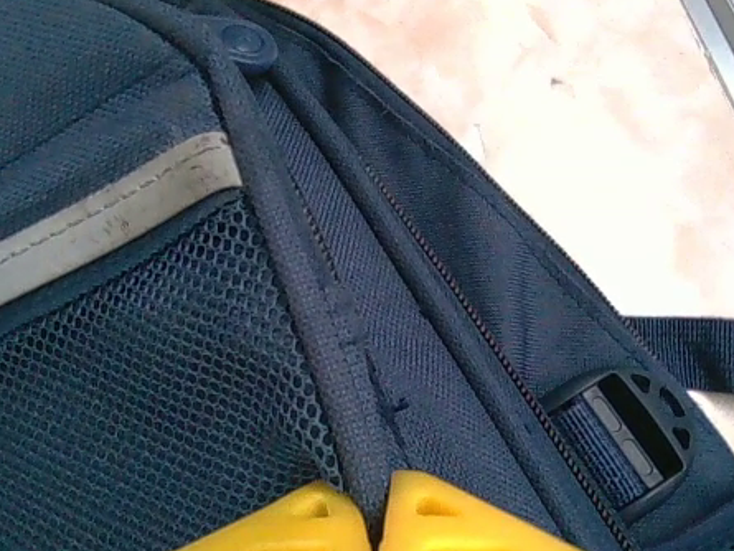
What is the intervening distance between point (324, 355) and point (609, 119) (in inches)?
7.99

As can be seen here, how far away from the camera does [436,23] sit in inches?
10.74

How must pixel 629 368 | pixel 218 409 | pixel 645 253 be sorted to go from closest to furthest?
pixel 218 409, pixel 629 368, pixel 645 253

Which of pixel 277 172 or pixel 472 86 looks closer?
pixel 277 172

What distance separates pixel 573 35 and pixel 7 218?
23.2 cm

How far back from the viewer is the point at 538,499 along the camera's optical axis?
0.407 feet

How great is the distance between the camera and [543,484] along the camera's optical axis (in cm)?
12.5

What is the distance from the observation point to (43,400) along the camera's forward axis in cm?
10.7

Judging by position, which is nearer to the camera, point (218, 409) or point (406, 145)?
point (218, 409)

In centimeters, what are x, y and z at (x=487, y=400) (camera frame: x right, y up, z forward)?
(2.5, -2.5, 13.2)

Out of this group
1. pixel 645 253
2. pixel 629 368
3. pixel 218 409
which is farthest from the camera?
pixel 645 253

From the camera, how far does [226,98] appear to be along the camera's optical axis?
0.336 ft

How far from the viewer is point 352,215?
0.15 meters

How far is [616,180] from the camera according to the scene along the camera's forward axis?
9.43 inches

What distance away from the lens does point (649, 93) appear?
252 millimetres

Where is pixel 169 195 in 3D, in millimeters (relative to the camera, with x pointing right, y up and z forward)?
(-31, 12, 101)

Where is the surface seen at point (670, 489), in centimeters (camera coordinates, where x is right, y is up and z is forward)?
(7.2, -5.1, 15.2)

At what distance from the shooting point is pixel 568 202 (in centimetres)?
23.8

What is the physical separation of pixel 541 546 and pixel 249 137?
0.227ft

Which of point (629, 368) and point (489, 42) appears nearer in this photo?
point (629, 368)

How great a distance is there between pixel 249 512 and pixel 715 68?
0.25 m

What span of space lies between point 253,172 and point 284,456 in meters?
0.04

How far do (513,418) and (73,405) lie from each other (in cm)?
8.2
